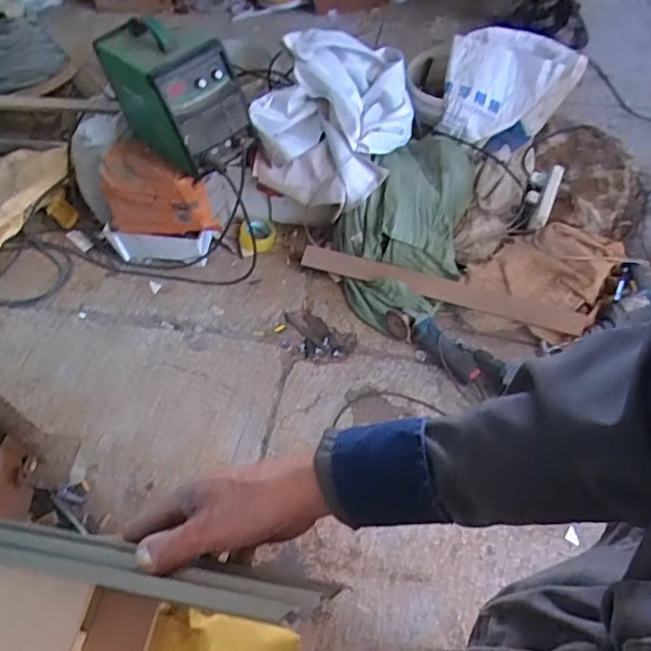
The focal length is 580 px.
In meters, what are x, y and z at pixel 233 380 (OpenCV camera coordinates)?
(-0.260, 0.156, 1.646)

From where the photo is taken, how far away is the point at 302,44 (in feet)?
4.972

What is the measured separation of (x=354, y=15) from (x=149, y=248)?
1.507 metres

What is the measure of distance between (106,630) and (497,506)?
11.38 inches

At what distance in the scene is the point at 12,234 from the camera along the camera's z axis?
72.74 inches

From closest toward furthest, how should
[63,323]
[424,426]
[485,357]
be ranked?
[424,426], [485,357], [63,323]

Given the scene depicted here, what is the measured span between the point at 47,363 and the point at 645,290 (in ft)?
5.665

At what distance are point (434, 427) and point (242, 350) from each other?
1.338 m

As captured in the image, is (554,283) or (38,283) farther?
(38,283)

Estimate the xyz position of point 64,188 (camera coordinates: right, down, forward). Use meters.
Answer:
(-0.862, -0.453, 1.931)

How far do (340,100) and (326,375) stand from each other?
2.504 feet

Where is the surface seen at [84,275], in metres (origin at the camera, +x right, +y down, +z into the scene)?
(-0.776, -0.159, 1.884)

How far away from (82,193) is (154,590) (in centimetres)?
178.0

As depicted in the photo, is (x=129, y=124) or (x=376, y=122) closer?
(x=376, y=122)

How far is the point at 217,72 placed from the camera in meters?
1.438

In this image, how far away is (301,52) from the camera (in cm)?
152.4

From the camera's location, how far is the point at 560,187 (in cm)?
167.6

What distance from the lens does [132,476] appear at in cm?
150.4

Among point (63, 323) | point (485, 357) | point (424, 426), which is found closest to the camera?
point (424, 426)

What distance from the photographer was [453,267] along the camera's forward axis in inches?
67.00

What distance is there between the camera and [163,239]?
1.775 metres

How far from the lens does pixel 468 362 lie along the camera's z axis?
158.1 centimetres

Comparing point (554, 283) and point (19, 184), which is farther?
point (19, 184)
